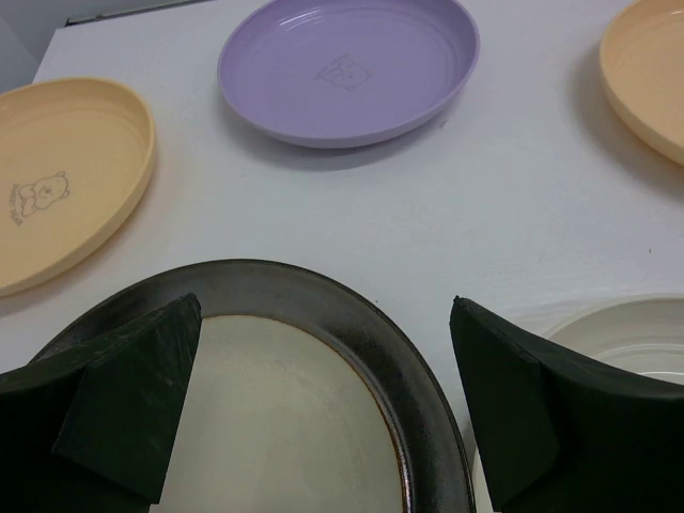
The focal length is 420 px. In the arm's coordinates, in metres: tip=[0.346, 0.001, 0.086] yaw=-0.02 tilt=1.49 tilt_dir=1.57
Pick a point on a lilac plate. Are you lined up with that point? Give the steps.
Lilac plate: at (324, 74)
Where the gripper would land if it went straight down: (349, 370)
Gap right in the picture ~ -0.018 m
Gap up in the picture ~ 0.252 m
Picture right, in the arm's axes = (cos(yaw), sin(yaw)) = (cos(-0.02), sin(-0.02)) = (1.000, -0.020)
Picture up, in the arm's axes = (-sin(yaw), cos(yaw)) = (0.020, 1.000)
Move = gap right * picture right + gap up * picture up = -0.018 * (1.000, -0.020) + 0.252 * (0.020, 1.000) = (-0.013, 0.252) m
Target = tip + move = (0.346, 0.001) + (-0.013, 0.252) = (0.333, 0.253) m
Length of the move = sqrt((-0.013)**2 + 0.252**2) = 0.252 m
Lined up (within 0.02 m)? 0.252 >= 0.02, so no
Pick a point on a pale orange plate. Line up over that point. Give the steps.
Pale orange plate: at (77, 136)
Where the gripper would land if it went straight down: (349, 370)
Gap right in the picture ~ -0.221 m
Gap up in the picture ~ 0.206 m
Picture right, in the arm's axes = (cos(yaw), sin(yaw)) = (cos(-0.02), sin(-0.02)) = (1.000, -0.020)
Picture up, in the arm's axes = (-sin(yaw), cos(yaw)) = (0.020, 1.000)
Move = gap right * picture right + gap up * picture up = -0.221 * (1.000, -0.020) + 0.206 * (0.020, 1.000) = (-0.217, 0.210) m
Target = tip + move = (0.346, 0.001) + (-0.217, 0.210) = (0.129, 0.211) m
Length of the move = sqrt((-0.217)**2 + 0.210**2) = 0.302 m
Lined up to begin with (within 0.02 m)? 0.302 >= 0.02, so no
